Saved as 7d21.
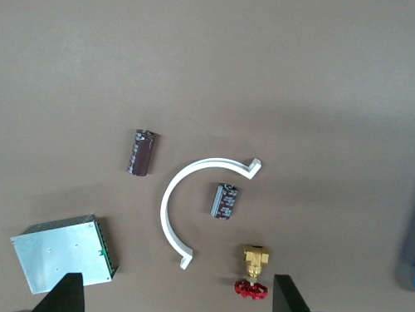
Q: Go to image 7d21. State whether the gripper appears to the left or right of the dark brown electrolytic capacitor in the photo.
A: Right.
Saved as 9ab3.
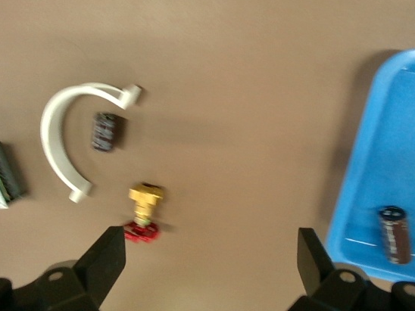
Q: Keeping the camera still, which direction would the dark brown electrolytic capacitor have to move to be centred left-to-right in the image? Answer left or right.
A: Left.
